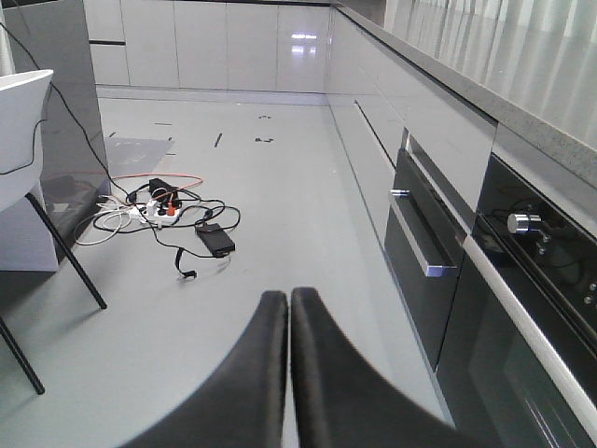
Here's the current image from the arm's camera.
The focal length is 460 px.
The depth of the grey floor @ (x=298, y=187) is 2.40 metres.
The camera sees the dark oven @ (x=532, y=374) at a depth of 0.71 metres.
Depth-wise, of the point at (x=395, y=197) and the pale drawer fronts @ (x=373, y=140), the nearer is the point at (x=395, y=197).
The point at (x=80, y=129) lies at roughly 1.88 metres from the camera.
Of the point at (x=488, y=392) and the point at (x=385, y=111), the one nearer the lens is the point at (x=488, y=392).
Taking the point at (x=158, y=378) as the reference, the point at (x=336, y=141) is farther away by 1.81 metres.
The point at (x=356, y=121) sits 2.40 metres from the camera.
